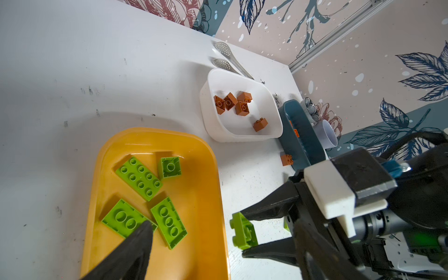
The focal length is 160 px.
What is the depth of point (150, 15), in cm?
38.3
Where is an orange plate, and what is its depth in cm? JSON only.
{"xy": [198, 259], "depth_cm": 25.6}
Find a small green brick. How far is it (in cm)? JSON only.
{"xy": [134, 173], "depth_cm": 23.7}
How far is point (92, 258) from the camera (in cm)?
17.8
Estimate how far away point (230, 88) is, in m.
0.44
